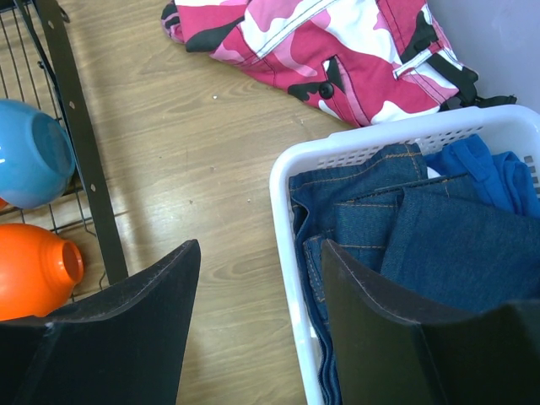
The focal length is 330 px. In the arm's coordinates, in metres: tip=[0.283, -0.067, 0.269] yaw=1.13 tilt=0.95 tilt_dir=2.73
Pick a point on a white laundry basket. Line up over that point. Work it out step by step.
White laundry basket: pixel (507, 126)
Spot straight below the gripper: (276, 236)
Offset right in the image ≈ 0.222 m
Offset up in the image ≈ 0.101 m
Image right, in the arm's axes = (cos(yaw), sin(yaw)) = (cos(1.13), sin(1.13)) = (0.427, 0.904)
Image up, in the arm's axes = (-sin(yaw), cos(yaw)) = (-0.904, 0.427)
Move = offset right × image right + offset up × image up = 0.222 × (0.427, 0.904) + 0.101 × (-0.904, 0.427) = (0.003, 0.244) m
Goal = tip + move = (0.283, -0.067) + (0.003, 0.244) = (0.286, 0.177) m
Length of the move = √(0.003² + 0.244²) = 0.244 m
Already lined up (within 0.02 m)? 0.244 ≥ 0.02, so no
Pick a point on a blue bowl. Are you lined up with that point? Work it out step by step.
Blue bowl: pixel (36, 151)
Spot straight below the gripper: (276, 236)
Offset right in the image ≈ -0.232 m
Offset up in the image ≈ 0.087 m
Image right, in the arm's axes = (cos(yaw), sin(yaw)) = (cos(1.13), sin(1.13)) = (0.427, 0.904)
Image up, in the arm's axes = (-sin(yaw), cos(yaw)) = (-0.904, 0.427)
Move = offset right × image right + offset up × image up = -0.232 × (0.427, 0.904) + 0.087 × (-0.904, 0.427) = (-0.178, -0.173) m
Goal = tip + move = (0.283, -0.067) + (-0.178, -0.173) = (0.105, -0.240) m
Length of the move = √((-0.178)² + (-0.173)²) = 0.248 m
Lined up (within 0.02 m)? 0.248 ≥ 0.02, so no
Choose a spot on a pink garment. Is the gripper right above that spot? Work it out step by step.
Pink garment: pixel (348, 56)
Spot straight below the gripper: (276, 236)
Offset right in the image ≈ 0.081 m
Offset up in the image ≈ 0.190 m
Image right, in the arm's axes = (cos(yaw), sin(yaw)) = (cos(1.13), sin(1.13)) = (0.427, 0.904)
Image up, in the arm's axes = (-sin(yaw), cos(yaw)) = (-0.904, 0.427)
Move = offset right × image right + offset up × image up = 0.081 × (0.427, 0.904) + 0.190 × (-0.904, 0.427) = (-0.137, 0.154) m
Goal = tip + move = (0.283, -0.067) + (-0.137, 0.154) = (0.146, 0.087) m
Length of the move = √((-0.137)² + 0.154²) = 0.206 m
Lined up (within 0.02 m)? 0.206 ≥ 0.02, so no
